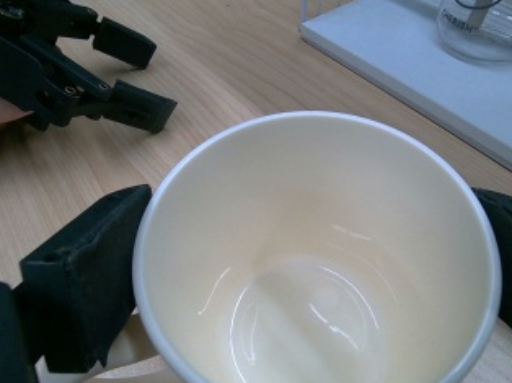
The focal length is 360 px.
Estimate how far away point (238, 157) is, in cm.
10.0
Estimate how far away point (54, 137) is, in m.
0.238
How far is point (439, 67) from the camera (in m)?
0.241
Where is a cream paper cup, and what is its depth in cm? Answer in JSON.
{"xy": [317, 259], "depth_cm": 13.0}
